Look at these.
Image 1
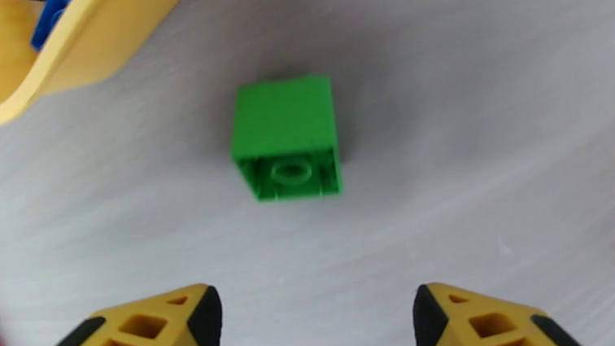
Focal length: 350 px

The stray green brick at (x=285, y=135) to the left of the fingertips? Yes.
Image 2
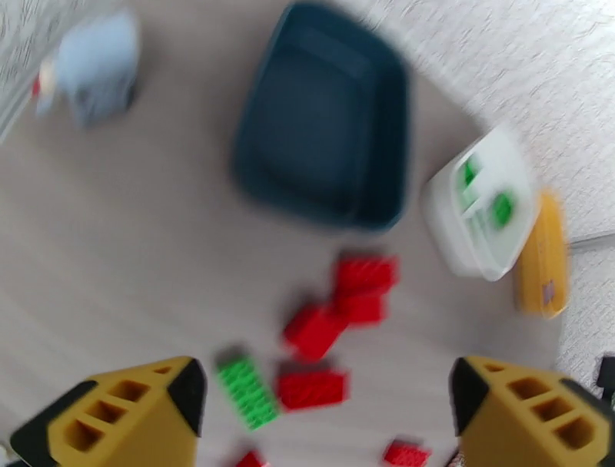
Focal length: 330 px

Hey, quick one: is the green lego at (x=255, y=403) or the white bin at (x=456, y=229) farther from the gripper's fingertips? The white bin.
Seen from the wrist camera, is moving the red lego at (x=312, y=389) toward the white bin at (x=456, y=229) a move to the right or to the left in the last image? Right.
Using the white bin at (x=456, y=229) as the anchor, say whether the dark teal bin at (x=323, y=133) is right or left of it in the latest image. Left.
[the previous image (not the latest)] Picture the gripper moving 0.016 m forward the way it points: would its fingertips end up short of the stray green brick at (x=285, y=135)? Yes.
